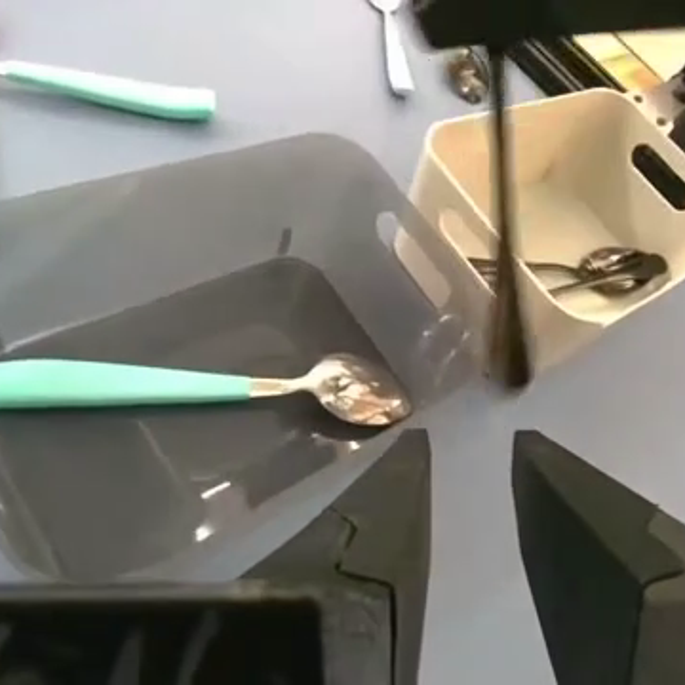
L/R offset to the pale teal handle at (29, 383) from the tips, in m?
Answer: Around 0.169 m to the left.
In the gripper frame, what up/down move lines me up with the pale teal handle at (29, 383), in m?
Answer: You'd move 0.043 m down.
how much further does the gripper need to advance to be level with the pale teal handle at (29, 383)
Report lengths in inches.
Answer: 5.2 in in the pointing direction.
